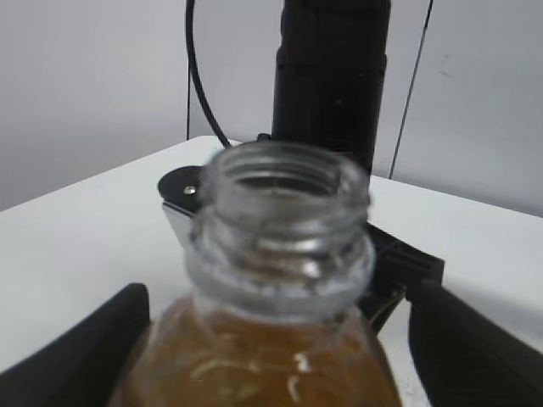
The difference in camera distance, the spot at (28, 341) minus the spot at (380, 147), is -36.0 cm.
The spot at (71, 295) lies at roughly 33.1 cm from the camera.
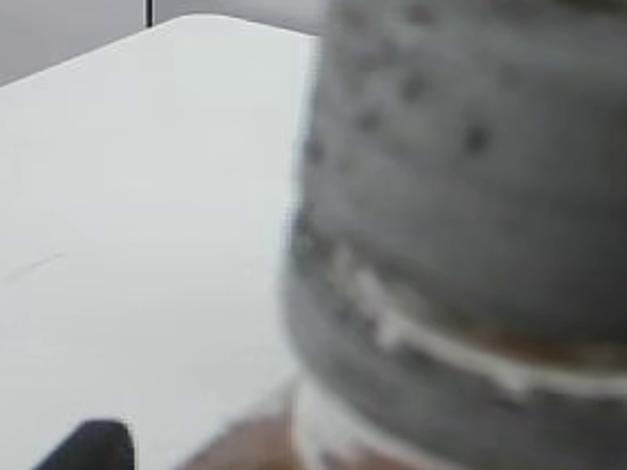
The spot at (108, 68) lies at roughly 63.8 cm from the camera.
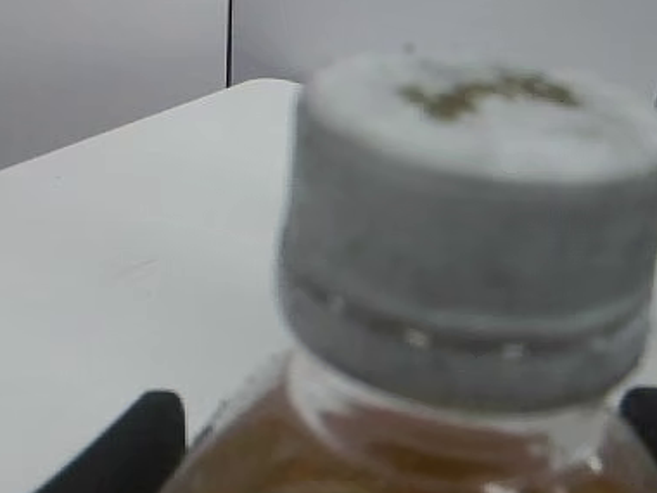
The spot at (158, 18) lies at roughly 71.4 cm from the camera.
